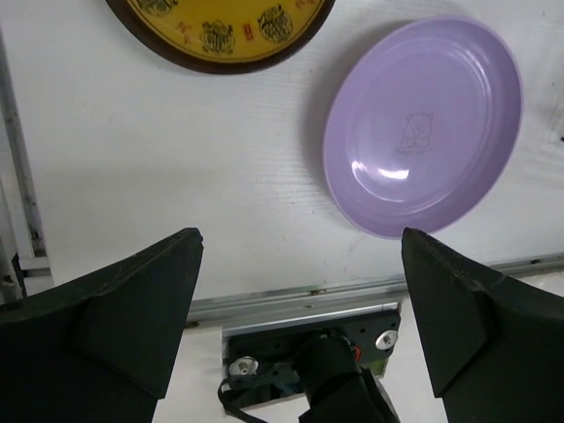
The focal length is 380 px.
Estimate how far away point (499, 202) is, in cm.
42.7
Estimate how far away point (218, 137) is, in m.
0.293
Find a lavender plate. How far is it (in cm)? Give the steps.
Pixel: (424, 123)
Opposite edges: (340, 209), (505, 44)
Apparent span = √((505 - 340)² + (209 - 44)²) = 233 px
True span ≈ 19.3 cm
Distance from the camera = focal length × true span / apparent span = 380 × 19.3 / 233 = 31.5 cm
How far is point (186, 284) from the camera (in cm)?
13.5
